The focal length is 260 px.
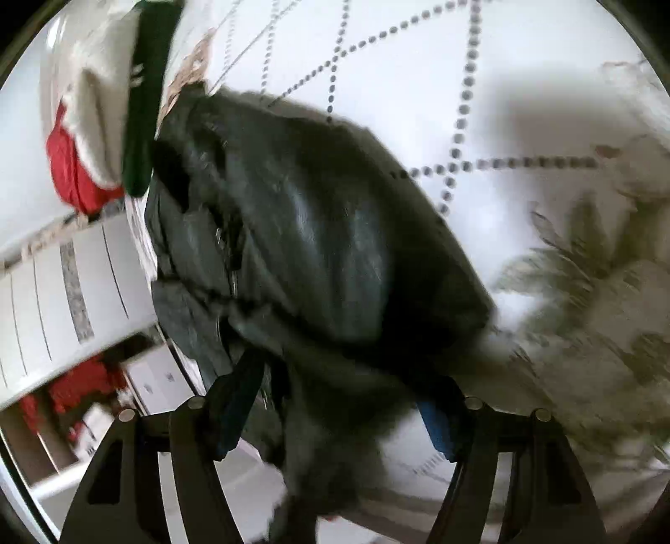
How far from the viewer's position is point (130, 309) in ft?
5.063

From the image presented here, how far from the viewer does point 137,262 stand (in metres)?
1.709

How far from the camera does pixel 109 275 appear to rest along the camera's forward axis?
4.994 ft

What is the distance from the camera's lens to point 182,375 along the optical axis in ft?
5.631

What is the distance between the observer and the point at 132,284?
1621 mm

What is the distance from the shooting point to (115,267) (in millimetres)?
1577
